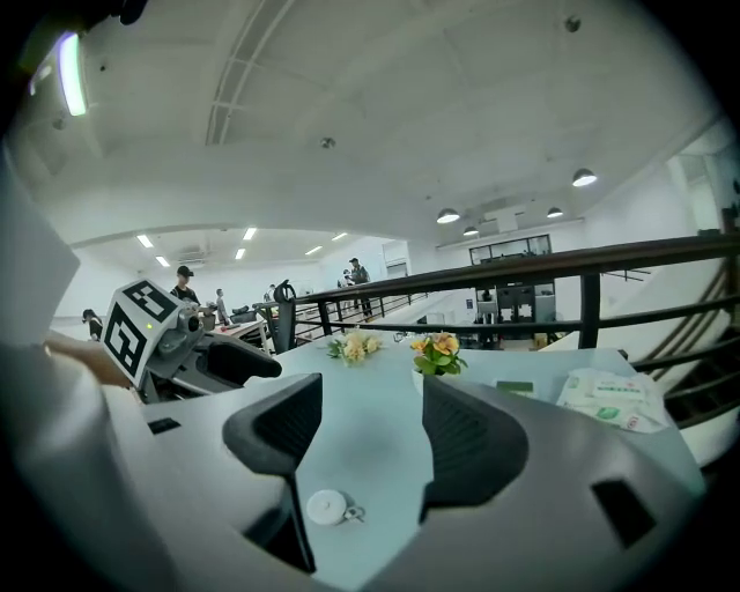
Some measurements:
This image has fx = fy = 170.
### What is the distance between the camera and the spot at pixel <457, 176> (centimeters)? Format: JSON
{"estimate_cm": 340.4}

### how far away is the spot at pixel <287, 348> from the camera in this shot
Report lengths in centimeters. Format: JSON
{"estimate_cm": 108.4}

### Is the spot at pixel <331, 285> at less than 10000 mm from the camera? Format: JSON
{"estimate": true}

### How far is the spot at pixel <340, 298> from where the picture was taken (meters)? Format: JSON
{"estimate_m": 1.052}

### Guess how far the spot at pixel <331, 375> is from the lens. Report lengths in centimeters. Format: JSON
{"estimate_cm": 51.0}

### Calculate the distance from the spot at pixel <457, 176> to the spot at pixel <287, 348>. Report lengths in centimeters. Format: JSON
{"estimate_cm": 464.4}

